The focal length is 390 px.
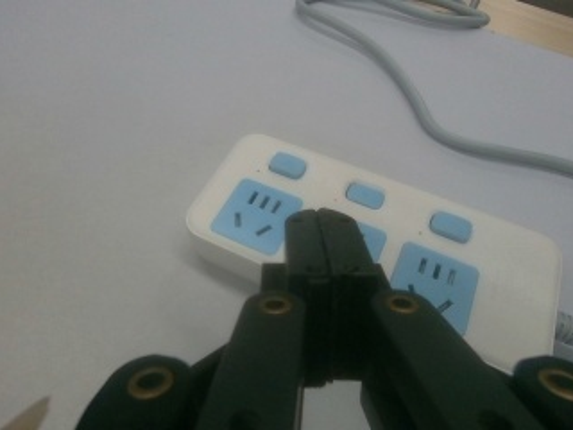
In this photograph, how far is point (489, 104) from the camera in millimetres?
267

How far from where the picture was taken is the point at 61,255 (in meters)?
0.205

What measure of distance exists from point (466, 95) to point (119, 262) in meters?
0.248

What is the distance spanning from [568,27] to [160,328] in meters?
0.411

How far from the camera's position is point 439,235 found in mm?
179

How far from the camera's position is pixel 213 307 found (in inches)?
7.53

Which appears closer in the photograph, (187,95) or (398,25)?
(187,95)

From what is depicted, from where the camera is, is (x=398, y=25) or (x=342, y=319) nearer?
(x=342, y=319)

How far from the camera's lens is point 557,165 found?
0.767 ft

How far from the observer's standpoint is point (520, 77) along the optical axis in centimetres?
28.2

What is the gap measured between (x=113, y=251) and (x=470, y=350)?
190mm

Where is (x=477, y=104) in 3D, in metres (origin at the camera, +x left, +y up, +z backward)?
(-0.131, 0.075, -0.266)

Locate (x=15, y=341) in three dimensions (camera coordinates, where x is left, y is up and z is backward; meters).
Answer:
(0.128, -0.060, -0.181)

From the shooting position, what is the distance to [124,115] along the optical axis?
259 millimetres

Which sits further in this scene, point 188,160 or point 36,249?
point 188,160

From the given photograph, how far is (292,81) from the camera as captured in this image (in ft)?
0.910

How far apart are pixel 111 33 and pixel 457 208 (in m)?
0.289

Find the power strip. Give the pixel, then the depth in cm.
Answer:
(369, 223), 18.3 cm
